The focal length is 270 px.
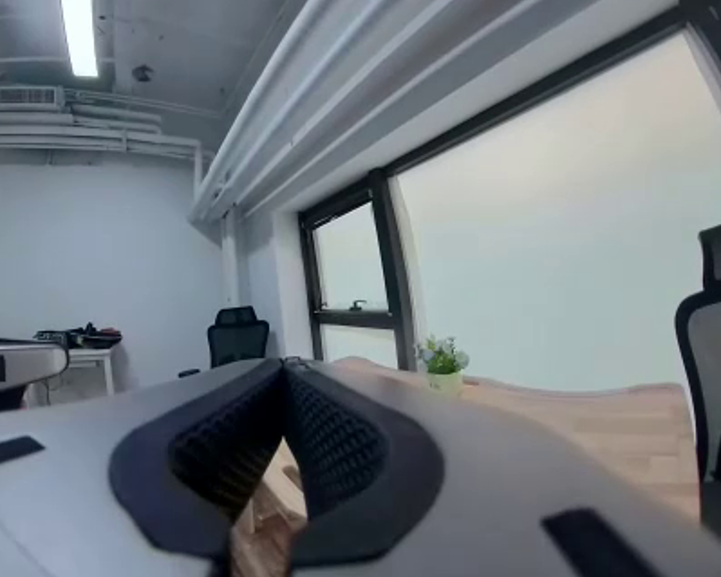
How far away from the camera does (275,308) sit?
7.247 ft

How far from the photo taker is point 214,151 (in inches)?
93.48

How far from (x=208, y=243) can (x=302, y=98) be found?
7.123ft

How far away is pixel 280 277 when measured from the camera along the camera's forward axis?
214.7 cm

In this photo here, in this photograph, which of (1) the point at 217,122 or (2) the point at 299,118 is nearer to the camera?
(2) the point at 299,118

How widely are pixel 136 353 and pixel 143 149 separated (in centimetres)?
210.4

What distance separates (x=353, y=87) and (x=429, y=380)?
49.10 inches

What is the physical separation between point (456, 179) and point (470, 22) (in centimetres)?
71.3

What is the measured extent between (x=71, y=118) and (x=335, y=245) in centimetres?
273.5

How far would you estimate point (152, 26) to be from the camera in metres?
1.075

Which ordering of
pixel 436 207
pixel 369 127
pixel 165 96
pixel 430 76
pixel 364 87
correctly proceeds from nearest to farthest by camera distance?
pixel 430 76, pixel 364 87, pixel 369 127, pixel 436 207, pixel 165 96

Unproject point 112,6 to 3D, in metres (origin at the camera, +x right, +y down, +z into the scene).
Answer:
(-1.658, -1.974, 0.738)

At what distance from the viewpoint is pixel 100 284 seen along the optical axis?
1.896 meters

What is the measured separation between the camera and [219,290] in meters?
2.692

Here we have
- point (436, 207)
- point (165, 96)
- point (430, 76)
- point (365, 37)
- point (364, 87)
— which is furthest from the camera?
point (165, 96)

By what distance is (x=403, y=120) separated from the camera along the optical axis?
1.060 meters

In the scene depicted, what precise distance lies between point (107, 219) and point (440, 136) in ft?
9.868

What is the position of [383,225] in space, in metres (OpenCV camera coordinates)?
(0.144, -0.362, 1.592)

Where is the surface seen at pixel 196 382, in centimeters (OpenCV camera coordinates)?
(-5.4, 3.5, 8.3)

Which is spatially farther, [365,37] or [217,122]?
[217,122]

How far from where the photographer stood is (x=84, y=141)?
144.4 cm

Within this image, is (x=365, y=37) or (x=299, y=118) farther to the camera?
(x=299, y=118)

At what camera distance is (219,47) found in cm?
156.4
